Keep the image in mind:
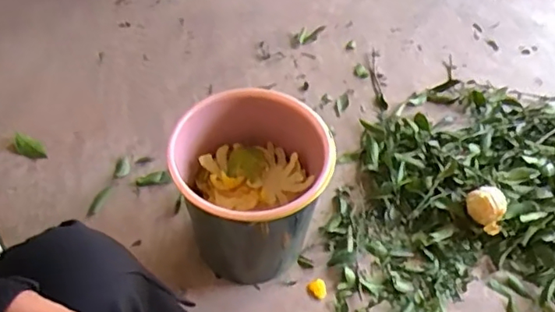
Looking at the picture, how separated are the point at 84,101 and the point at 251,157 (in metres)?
0.44

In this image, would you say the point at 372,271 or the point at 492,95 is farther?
the point at 492,95

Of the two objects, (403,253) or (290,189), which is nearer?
(290,189)

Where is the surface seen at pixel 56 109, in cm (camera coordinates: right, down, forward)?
(-42.6, -8.9, 106.2)

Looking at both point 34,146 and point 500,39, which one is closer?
point 34,146

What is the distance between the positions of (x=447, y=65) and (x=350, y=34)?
9.03 inches

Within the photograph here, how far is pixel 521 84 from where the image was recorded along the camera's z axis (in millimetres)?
1187

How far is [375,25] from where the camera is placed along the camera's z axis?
1.29m

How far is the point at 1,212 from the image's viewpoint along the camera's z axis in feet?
3.11

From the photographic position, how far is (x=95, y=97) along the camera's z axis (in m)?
1.10

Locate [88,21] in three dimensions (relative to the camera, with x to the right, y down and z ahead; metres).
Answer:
(-0.416, -0.296, 1.213)

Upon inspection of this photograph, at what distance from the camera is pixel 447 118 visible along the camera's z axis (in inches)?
43.68

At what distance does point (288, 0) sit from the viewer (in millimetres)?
1289

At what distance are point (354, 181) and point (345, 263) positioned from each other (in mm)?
166

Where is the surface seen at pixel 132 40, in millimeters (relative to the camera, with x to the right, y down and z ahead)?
(-315, -250, 1199)

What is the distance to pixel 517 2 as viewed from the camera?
4.461ft

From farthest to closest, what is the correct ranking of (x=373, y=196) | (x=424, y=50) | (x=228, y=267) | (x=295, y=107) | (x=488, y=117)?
(x=424, y=50) > (x=488, y=117) > (x=373, y=196) > (x=228, y=267) > (x=295, y=107)

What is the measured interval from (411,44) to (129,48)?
2.061ft

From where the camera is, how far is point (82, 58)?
1149mm

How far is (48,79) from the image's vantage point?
111.6 cm

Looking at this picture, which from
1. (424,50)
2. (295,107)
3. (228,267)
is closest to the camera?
(295,107)

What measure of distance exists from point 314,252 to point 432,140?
33.2 cm

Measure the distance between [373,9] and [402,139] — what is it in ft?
1.33
